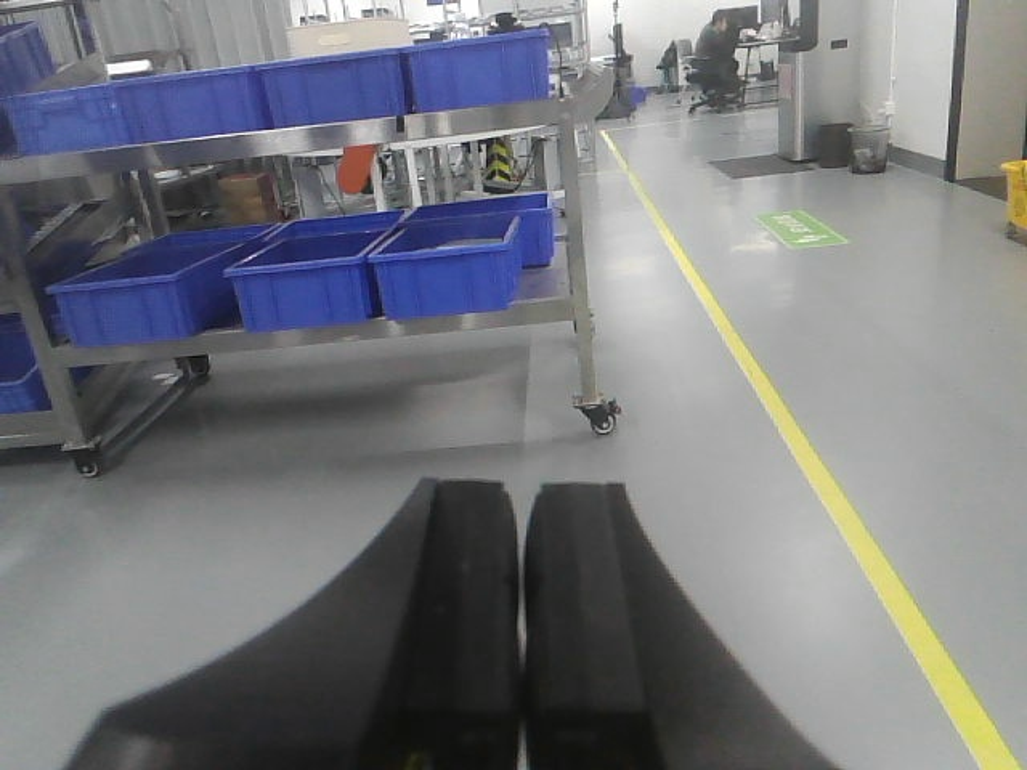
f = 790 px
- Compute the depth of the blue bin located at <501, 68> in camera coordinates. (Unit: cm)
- Around 182.9 centimetres.
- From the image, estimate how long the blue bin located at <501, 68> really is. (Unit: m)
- Around 0.331 metres.
